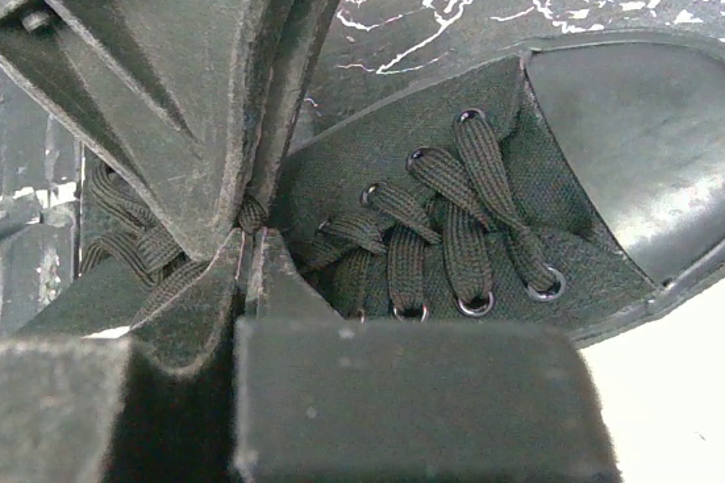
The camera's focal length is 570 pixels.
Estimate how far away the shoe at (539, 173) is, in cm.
15.1
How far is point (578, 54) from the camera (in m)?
0.15
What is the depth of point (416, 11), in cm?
21.2
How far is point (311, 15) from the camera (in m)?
0.13
